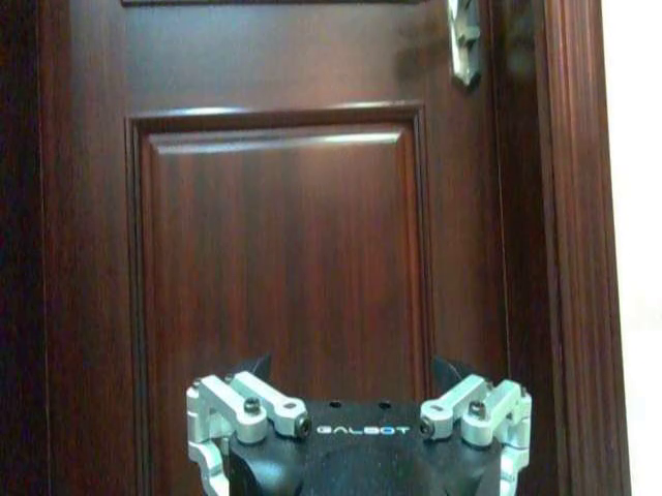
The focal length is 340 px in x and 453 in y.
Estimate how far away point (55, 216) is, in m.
0.467
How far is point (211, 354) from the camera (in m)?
0.485
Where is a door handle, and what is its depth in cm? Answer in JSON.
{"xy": [462, 64], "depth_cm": 51.3}
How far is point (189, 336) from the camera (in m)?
0.483
